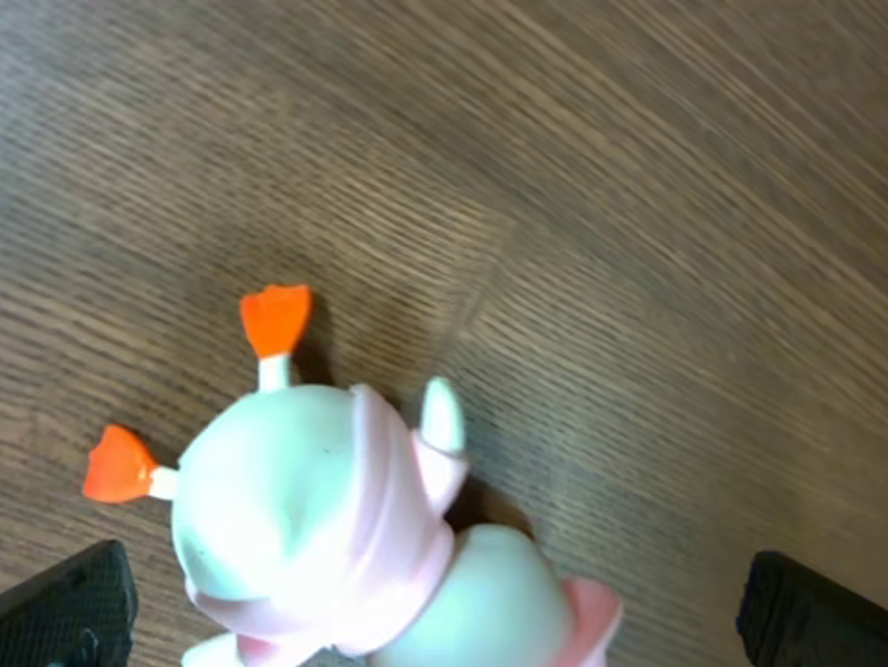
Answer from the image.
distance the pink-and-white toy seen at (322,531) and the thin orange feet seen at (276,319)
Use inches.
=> Somewhere around 2in.
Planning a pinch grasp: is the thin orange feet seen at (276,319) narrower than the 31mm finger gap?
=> Yes.
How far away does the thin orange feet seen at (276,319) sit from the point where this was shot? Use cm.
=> It's 14cm away.
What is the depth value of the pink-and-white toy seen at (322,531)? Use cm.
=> Looks like 11cm.
